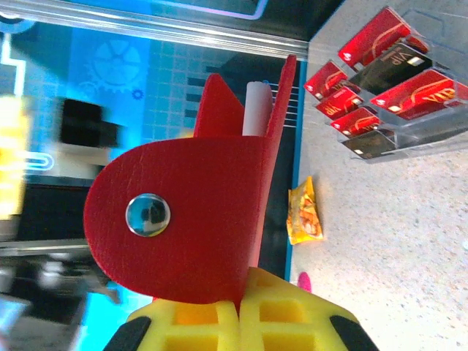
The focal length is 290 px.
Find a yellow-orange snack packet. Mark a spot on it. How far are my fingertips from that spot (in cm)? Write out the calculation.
Where the fingertips would meet: at (239, 284), depth ~ 9.3 cm
Yellow-orange snack packet: at (303, 223), depth ~ 60.4 cm
Ahead = object depth - fingertip depth = 60.4 - 9.3 = 51.1 cm
Right of the fingertips ~ 14.2 cm
Down from the fingertips ~ 6.0 cm
Distance = sqrt(ahead**2 + right**2 + down**2) = sqrt(51.1**2 + 14.2**2 + 6.0**2) = 53.4 cm
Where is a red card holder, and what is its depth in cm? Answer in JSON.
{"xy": [212, 175], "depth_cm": 6.7}
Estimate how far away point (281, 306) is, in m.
0.07
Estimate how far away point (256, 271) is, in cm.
8.6
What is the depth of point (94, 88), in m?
0.72
